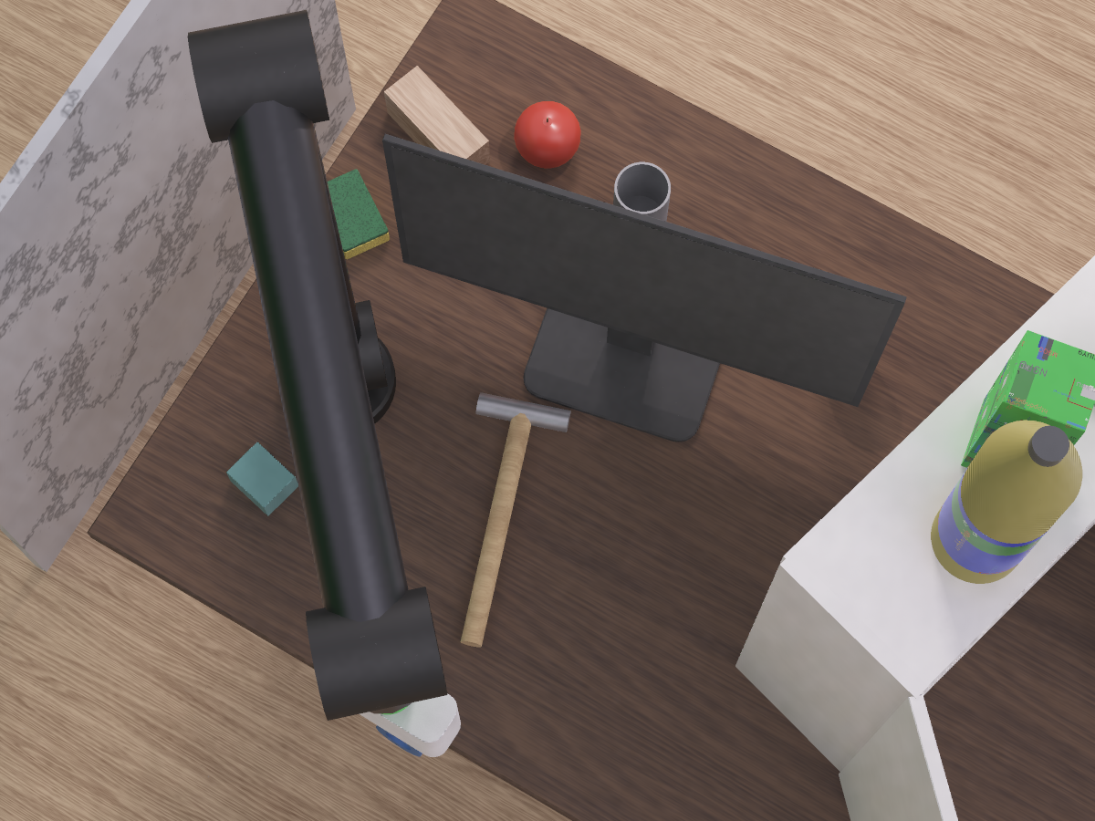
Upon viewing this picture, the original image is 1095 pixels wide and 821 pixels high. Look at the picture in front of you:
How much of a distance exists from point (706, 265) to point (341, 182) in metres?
0.593

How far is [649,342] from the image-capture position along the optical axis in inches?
101.47

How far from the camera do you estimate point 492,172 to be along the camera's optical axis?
7.321ft

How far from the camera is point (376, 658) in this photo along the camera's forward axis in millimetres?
1927

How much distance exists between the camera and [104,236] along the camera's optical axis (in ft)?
9.047

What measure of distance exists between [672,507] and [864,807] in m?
0.431

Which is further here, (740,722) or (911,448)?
(740,722)

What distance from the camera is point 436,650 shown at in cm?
193.1

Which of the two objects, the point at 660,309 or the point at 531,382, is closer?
the point at 660,309

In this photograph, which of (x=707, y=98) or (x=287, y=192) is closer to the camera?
(x=287, y=192)

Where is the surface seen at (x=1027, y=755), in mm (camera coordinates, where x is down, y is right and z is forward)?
(395, 549, 2489)

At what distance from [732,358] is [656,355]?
0.470ft

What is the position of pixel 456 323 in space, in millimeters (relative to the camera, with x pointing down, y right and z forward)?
(-106, -110, 2646)

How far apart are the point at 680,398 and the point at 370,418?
2.318 ft

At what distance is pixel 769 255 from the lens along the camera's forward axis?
2.204 meters

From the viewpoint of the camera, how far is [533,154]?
265.5 cm

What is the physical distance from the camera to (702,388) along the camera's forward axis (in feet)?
8.566
